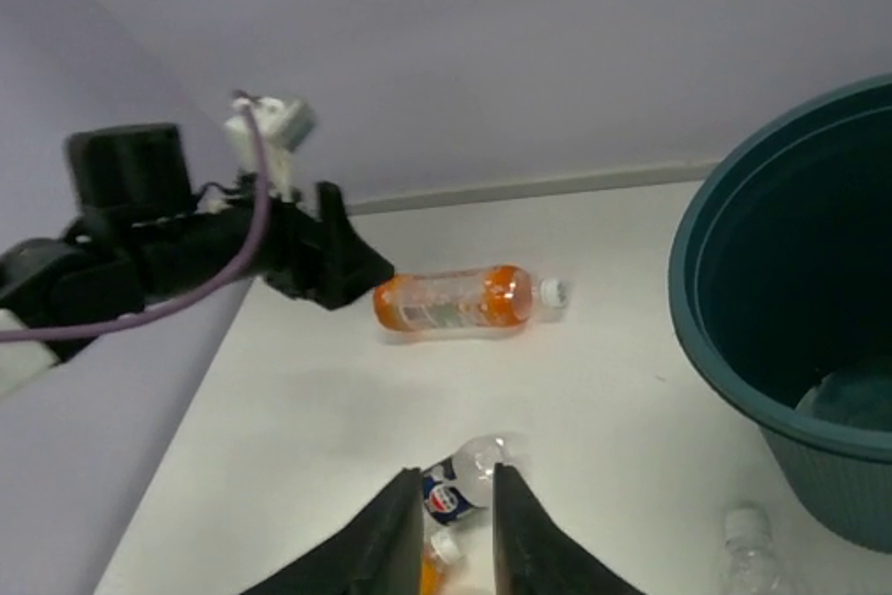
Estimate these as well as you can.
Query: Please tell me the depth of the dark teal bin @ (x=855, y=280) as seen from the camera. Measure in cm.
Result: Approximately 47.2 cm
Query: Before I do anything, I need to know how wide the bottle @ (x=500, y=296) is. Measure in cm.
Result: Approximately 5.7 cm
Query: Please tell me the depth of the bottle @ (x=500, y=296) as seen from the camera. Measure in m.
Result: Approximately 0.702 m
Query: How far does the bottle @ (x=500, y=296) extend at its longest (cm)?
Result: Approximately 21.3 cm
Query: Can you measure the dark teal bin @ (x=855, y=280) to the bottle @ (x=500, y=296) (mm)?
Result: Approximately 331 mm
